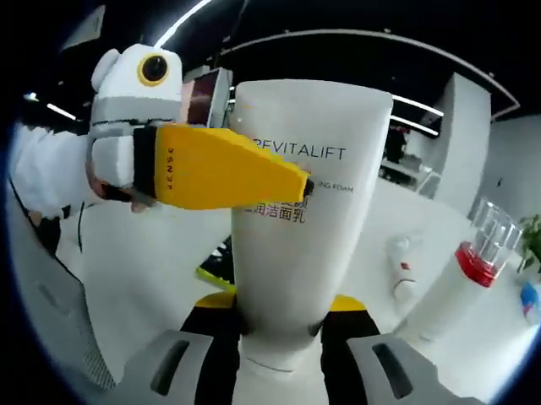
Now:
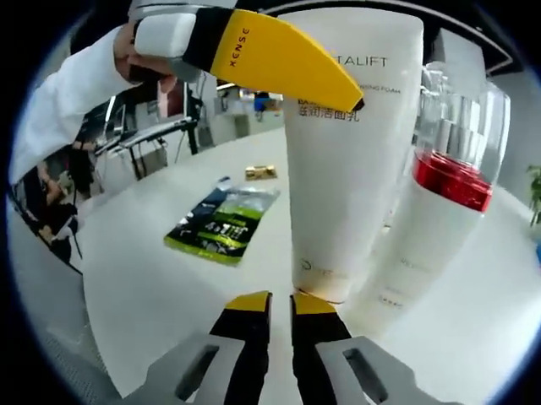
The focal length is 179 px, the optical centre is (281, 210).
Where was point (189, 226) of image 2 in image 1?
[225, 260]
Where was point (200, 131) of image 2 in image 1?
hidden
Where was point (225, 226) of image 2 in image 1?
hidden
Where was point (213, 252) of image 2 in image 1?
hidden
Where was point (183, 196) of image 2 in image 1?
[209, 220]
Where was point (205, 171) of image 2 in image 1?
hidden
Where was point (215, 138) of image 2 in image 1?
hidden
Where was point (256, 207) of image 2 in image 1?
hidden
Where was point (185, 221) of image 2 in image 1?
[219, 253]
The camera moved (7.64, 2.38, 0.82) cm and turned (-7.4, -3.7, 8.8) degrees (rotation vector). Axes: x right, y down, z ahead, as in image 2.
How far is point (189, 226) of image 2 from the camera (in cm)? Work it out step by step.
Same point in image 1: (225, 260)
Lens distortion: too large to triangulate
Depth ≈ 22.1 cm
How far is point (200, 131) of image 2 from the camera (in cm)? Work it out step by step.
Same point in image 1: hidden, so can't triangulate
Depth ≈ 339.2 cm
